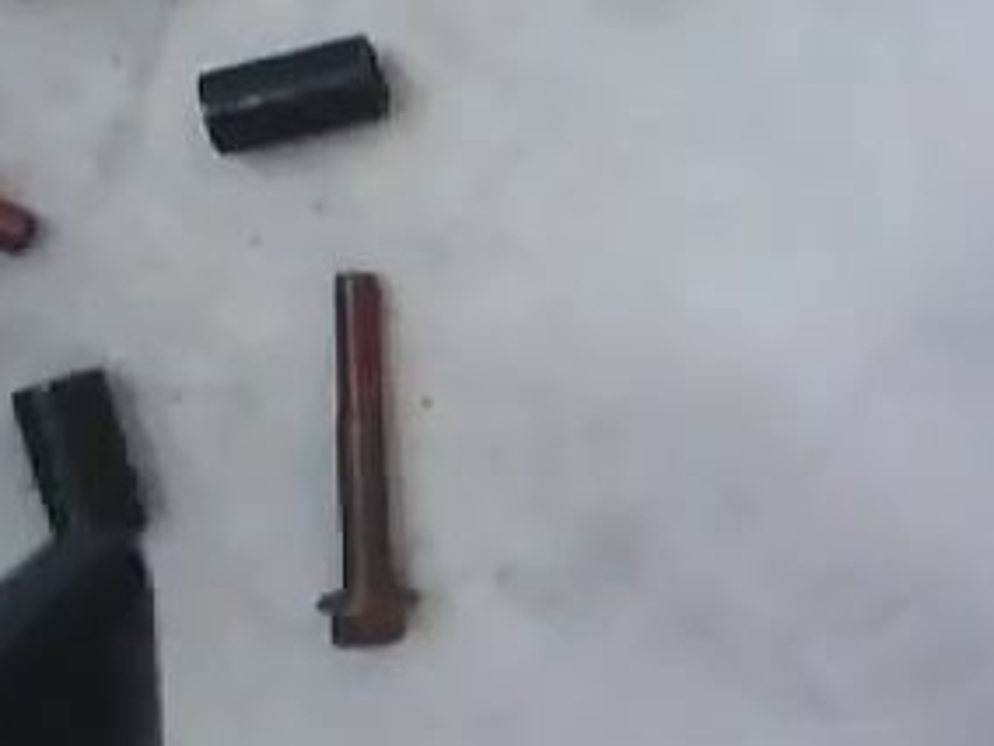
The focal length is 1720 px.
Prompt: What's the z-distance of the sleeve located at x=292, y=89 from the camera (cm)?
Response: ~33.2 centimeters

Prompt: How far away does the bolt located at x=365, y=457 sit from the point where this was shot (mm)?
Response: ~336 millimeters

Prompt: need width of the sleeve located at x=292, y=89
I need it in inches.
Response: ~0.7 inches

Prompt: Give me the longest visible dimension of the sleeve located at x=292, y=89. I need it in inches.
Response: ~1.4 inches

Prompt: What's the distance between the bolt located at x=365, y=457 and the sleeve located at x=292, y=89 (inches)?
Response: ~2.9 inches

